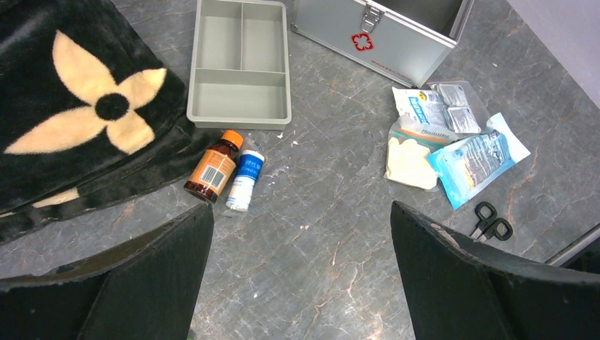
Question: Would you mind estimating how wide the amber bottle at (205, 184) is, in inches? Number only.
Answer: 1.7

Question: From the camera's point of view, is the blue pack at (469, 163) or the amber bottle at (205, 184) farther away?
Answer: blue pack

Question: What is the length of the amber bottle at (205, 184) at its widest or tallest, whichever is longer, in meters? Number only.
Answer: 0.100

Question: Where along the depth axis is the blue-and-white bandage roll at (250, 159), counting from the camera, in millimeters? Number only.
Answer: 414

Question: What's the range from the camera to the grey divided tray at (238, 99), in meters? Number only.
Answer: 0.474

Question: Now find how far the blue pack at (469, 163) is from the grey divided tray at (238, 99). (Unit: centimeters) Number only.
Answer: 37.5

